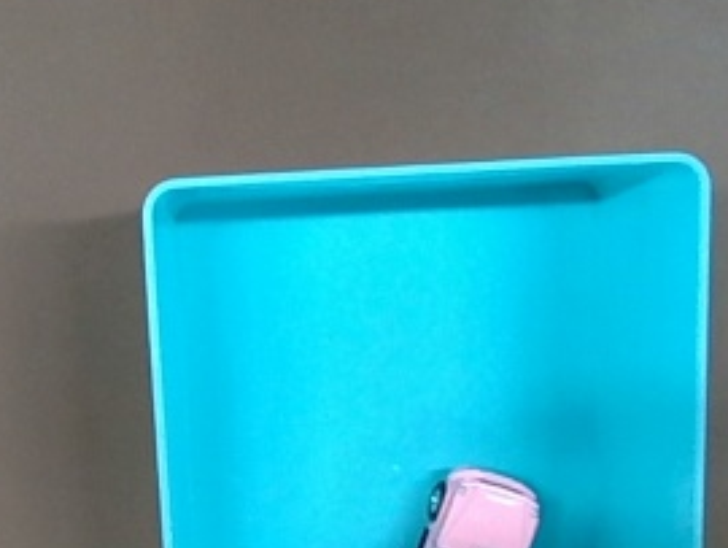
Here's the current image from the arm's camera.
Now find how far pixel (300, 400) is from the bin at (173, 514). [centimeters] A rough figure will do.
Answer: roughly 11cm
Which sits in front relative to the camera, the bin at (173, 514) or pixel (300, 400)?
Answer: the bin at (173, 514)
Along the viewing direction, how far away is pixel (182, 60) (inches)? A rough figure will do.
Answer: roughly 21in
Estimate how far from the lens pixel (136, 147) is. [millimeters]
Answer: roughly 534mm
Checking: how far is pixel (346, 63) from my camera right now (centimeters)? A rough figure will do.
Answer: roughly 55cm
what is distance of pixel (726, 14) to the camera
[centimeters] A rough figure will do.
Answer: roughly 58cm
